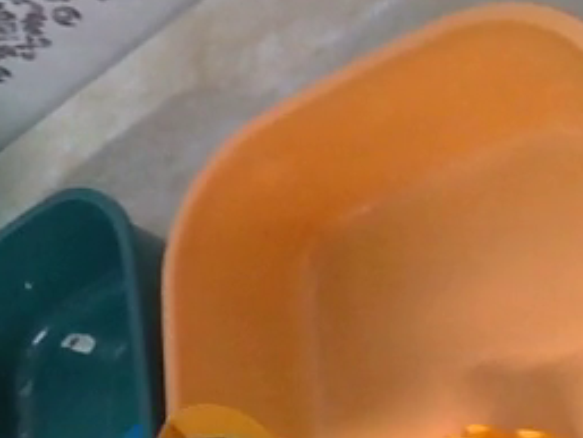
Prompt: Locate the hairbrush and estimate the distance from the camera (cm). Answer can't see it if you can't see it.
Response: can't see it

Prompt: What's the distance to the orange container located at (434, 239) from the camera position, in cm? Answer can't see it if you can't see it.
Response: 32.3 cm

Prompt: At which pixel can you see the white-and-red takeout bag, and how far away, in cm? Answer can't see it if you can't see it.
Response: can't see it

Prompt: Estimate how far from the lens the surface at (336, 125) is. (in cm)
Response: 30.5 cm

